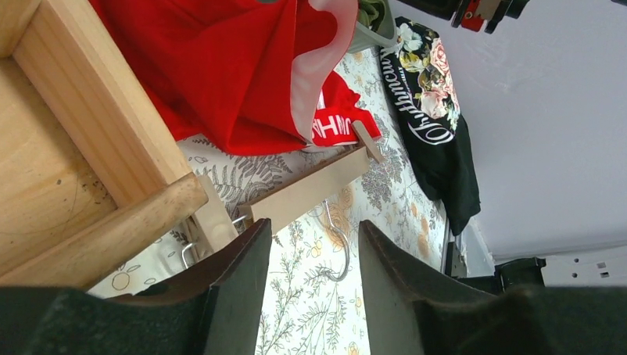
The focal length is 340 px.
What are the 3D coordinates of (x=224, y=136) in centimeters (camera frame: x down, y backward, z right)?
(-2.5, -20.6, -5.4)

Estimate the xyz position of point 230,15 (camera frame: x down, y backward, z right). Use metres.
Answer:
(-0.097, -0.201, -0.050)

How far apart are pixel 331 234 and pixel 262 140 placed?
125mm

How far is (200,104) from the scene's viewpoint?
0.193 meters

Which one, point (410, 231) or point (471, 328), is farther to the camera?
point (410, 231)

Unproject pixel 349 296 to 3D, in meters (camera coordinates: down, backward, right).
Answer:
(0.113, -0.315, 0.034)

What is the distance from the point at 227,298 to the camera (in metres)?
0.080

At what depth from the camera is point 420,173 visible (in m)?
0.546

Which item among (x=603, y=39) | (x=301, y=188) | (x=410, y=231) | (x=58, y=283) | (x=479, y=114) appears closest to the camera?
(x=58, y=283)

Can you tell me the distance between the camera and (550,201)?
0.704 metres

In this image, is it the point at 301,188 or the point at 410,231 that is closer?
the point at 301,188

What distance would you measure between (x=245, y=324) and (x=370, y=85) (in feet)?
1.474

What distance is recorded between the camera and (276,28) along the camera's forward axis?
187 mm

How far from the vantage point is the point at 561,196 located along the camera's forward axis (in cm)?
68.8

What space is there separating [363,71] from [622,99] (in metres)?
0.456

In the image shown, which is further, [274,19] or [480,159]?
[480,159]

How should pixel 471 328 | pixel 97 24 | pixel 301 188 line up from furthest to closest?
pixel 301 188 → pixel 97 24 → pixel 471 328

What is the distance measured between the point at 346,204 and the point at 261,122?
160mm

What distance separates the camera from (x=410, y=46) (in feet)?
1.761

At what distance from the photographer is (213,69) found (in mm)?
188

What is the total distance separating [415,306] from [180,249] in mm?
167

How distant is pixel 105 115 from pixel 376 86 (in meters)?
0.434

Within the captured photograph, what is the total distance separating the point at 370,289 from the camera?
110 mm
